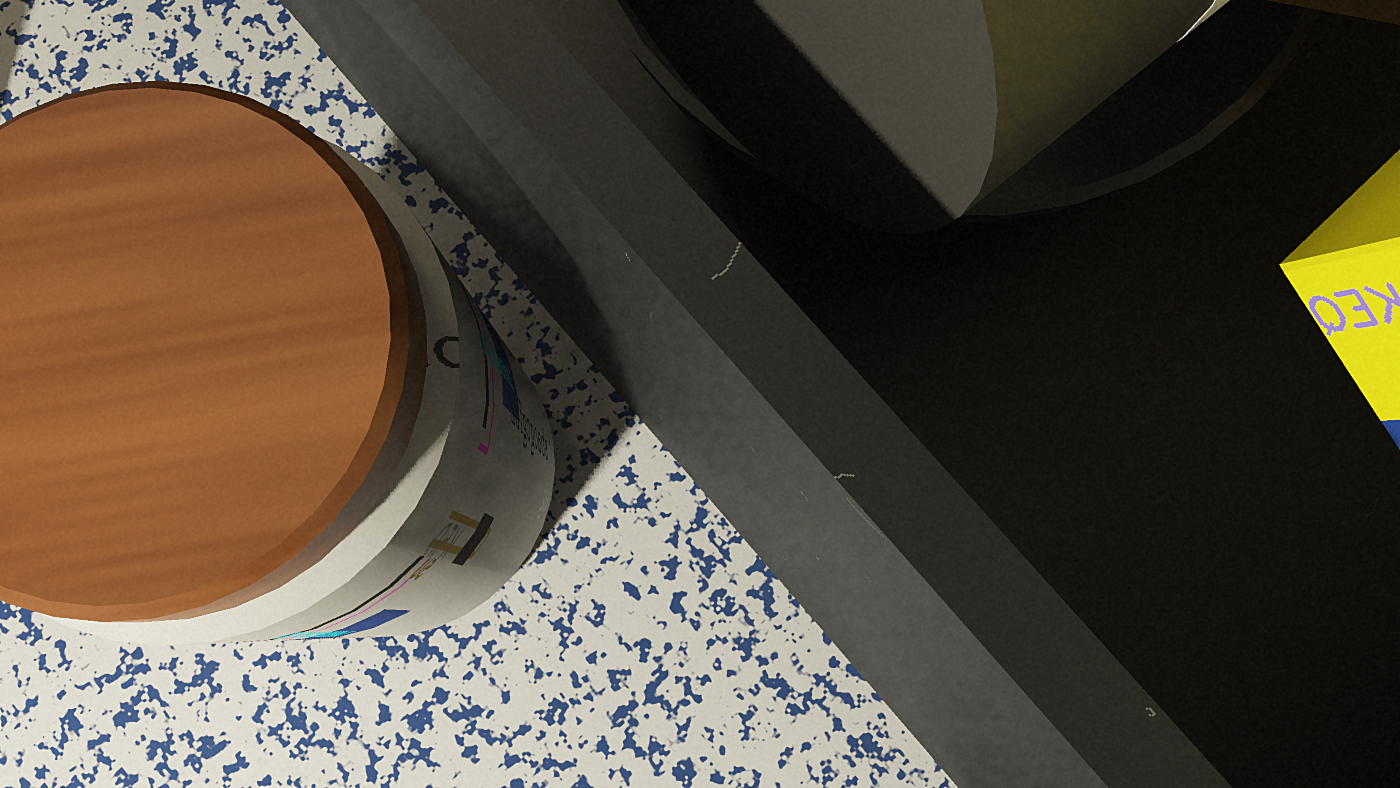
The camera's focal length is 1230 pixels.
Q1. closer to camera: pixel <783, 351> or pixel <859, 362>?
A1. Pixel <783, 351>.

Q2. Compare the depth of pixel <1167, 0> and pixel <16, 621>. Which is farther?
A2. Pixel <16, 621>.

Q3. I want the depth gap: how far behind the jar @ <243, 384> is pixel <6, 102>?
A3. Roughly 161 mm.

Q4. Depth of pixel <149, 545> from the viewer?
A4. Roughly 157 mm.

